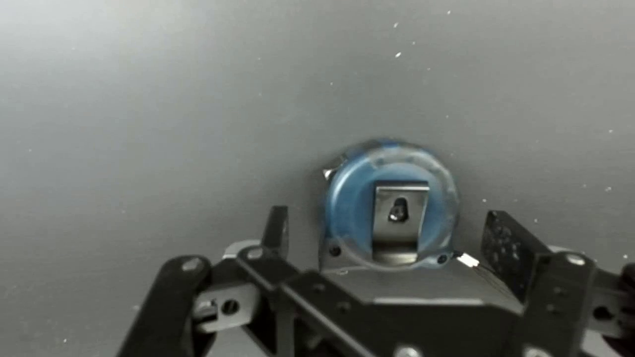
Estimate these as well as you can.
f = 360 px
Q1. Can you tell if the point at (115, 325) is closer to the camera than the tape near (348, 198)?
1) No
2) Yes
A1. 1

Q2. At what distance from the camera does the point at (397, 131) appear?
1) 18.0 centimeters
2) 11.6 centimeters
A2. 1

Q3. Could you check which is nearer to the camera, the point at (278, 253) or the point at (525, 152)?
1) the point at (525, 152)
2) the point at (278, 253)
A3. 2

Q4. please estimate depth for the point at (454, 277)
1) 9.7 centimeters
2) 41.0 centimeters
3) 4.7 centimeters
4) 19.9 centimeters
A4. 4

